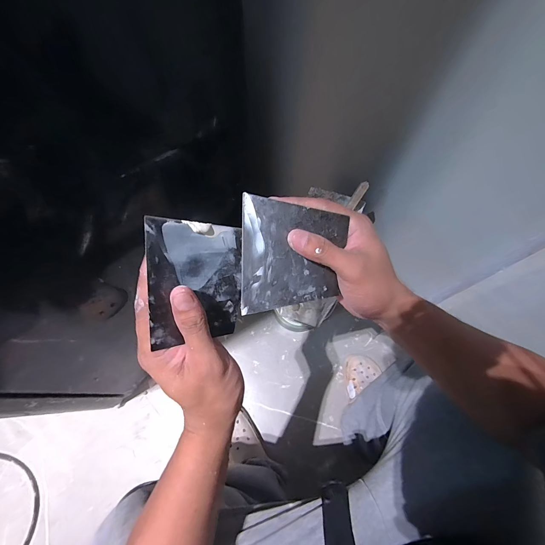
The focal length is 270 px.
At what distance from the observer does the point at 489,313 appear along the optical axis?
1.454 ft

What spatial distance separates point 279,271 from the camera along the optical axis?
0.849 ft

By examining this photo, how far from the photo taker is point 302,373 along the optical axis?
0.807m

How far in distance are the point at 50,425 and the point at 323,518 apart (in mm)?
778

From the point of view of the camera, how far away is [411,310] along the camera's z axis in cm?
26.4

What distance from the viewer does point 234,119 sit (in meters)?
0.559

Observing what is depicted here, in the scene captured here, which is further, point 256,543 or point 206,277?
point 256,543

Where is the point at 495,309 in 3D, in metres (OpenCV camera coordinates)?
(0.351, 0.059, 0.431)

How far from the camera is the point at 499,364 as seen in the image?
0.901 ft

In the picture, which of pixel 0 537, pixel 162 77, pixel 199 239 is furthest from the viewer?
pixel 0 537

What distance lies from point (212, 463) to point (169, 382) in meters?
0.087

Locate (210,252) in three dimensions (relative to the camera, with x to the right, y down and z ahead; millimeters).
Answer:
(-51, -16, 224)

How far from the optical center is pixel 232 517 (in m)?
0.312

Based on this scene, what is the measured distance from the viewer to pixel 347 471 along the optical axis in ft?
2.310

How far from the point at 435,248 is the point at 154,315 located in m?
0.550

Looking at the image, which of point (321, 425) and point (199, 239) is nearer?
point (199, 239)

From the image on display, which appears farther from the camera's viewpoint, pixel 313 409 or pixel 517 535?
pixel 313 409

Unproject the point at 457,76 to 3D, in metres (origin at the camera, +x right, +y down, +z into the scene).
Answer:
(0.273, -0.289, 0.403)

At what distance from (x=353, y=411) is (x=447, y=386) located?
43.9 centimetres

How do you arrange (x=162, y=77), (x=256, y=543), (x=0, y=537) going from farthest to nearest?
1. (x=0, y=537)
2. (x=162, y=77)
3. (x=256, y=543)

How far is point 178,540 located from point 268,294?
0.694 feet

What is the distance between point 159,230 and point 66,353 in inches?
14.63

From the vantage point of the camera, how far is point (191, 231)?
0.679ft
